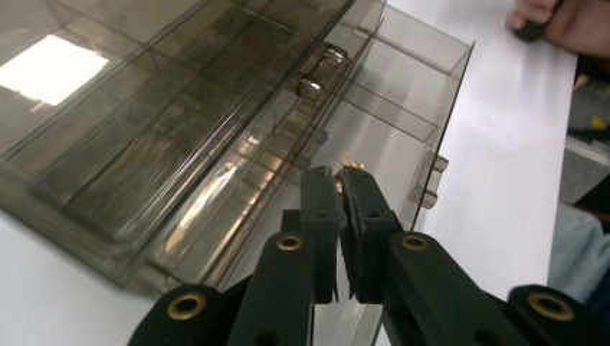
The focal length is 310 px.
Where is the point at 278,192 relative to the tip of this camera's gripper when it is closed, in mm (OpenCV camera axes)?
(-27, 5, 89)

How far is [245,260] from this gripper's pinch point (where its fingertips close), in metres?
0.094

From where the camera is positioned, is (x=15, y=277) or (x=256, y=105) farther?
(x=15, y=277)

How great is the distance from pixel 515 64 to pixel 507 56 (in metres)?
0.011

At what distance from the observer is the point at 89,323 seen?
0.161 metres

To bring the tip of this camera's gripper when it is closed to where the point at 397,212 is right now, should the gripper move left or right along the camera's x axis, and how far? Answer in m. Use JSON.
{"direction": "right", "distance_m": 0.053}

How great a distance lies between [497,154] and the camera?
250 millimetres

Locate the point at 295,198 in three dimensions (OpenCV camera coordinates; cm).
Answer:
(-0.6, 1.6, 20.5)

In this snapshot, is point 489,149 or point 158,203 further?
point 489,149

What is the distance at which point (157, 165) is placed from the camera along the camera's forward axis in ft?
0.319

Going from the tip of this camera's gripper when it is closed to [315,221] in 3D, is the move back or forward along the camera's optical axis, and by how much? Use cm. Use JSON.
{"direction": "back", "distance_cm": 3.9}

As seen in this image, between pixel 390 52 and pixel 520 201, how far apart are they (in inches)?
6.60

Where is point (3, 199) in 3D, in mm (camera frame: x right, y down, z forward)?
(-85, 7, 87)

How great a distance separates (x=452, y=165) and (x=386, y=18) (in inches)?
4.74

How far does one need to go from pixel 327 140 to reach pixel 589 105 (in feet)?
5.908

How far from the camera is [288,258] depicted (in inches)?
2.60

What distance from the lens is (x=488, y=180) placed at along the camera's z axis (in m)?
0.237

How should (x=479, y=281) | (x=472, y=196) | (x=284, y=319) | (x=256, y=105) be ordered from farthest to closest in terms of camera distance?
(x=472, y=196)
(x=479, y=281)
(x=256, y=105)
(x=284, y=319)

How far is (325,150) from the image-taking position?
22.8 cm

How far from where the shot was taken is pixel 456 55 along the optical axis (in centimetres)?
22.4

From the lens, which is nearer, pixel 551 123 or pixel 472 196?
pixel 472 196

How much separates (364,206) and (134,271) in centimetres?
6.4

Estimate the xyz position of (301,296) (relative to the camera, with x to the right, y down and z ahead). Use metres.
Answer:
(-0.001, 0.022, 0.056)

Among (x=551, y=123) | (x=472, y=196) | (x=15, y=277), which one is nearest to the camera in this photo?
(x=15, y=277)

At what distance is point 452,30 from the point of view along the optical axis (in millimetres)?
322

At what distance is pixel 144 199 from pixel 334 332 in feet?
0.433

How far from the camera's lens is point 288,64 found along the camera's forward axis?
5.03 inches
